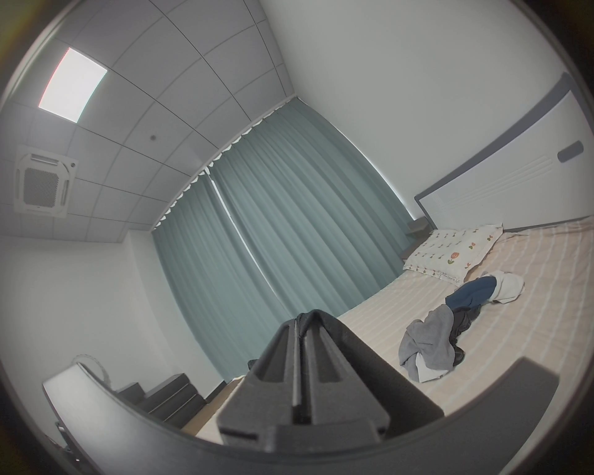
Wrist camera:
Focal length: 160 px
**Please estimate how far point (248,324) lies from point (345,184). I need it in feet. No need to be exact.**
I get 6 ft.

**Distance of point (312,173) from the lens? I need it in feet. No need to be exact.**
Approximately 6 ft.

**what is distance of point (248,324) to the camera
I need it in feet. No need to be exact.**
Point (248,324) sits about 6 ft away.

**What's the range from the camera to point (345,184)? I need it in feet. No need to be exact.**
The camera is 5 ft from point (345,184).

